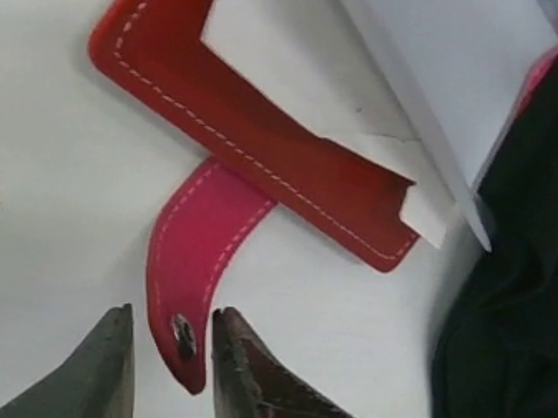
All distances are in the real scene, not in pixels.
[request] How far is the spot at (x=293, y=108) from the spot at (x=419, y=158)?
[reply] about 4.0 cm
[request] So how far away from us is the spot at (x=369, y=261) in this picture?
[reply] about 18.7 cm
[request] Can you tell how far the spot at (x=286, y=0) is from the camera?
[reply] about 14.0 cm
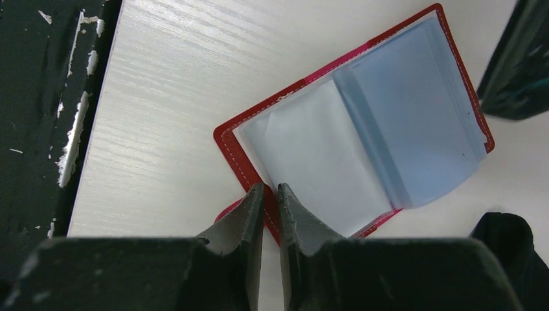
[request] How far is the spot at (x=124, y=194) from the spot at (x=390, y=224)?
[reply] about 16.1 cm
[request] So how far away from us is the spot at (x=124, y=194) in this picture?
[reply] about 14.3 cm
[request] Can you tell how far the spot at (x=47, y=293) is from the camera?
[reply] about 3.0 cm
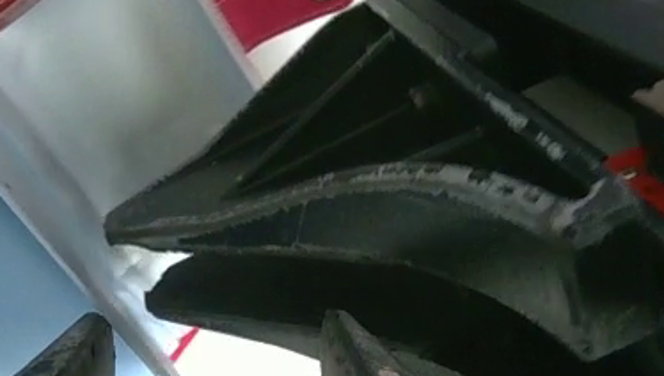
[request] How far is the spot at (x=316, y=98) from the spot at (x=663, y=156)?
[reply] about 8.4 cm
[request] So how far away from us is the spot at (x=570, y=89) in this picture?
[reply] about 12.7 cm
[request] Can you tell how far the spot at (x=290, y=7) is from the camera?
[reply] about 23.6 cm
